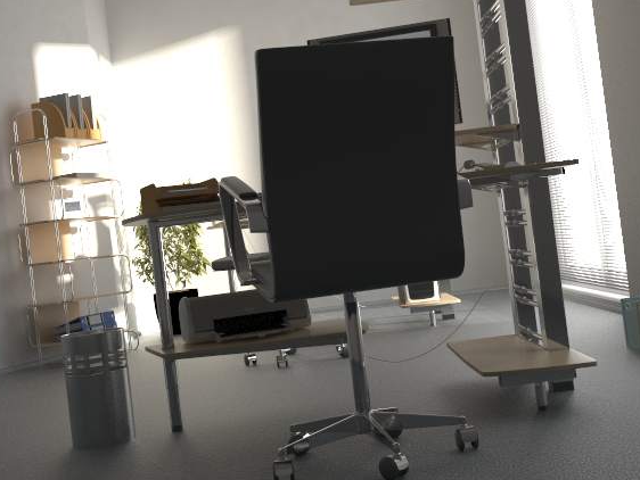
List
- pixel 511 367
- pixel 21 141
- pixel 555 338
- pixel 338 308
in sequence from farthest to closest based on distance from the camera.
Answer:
pixel 338 308, pixel 21 141, pixel 555 338, pixel 511 367

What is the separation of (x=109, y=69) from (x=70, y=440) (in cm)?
484

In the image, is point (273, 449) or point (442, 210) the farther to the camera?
point (273, 449)

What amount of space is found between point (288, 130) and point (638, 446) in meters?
1.14

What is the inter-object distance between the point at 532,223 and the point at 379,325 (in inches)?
118

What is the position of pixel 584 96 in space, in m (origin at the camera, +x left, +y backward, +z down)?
(-1.62, -6.13, -0.88)

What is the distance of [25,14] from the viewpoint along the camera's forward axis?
6.60 meters

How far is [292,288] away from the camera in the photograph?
7.93ft

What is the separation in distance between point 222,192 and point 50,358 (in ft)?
13.4

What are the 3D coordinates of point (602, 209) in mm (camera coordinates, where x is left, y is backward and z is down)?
(-1608, -5709, -172)

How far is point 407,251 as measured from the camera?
2.47 m

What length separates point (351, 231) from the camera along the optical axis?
2.44 metres

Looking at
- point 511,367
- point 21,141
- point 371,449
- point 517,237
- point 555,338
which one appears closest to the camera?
point 371,449

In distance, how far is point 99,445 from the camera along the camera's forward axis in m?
3.33

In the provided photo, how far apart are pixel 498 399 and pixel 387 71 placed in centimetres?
136

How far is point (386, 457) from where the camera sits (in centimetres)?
243

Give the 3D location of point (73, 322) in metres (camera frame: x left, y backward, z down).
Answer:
(1.54, -6.36, 0.51)

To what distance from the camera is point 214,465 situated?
2.84 metres

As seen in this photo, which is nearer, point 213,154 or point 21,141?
point 21,141

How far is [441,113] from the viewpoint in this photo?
8.06 ft

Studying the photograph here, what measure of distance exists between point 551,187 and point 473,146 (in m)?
3.53

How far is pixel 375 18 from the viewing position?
7960mm

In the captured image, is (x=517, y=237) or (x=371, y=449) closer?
(x=371, y=449)
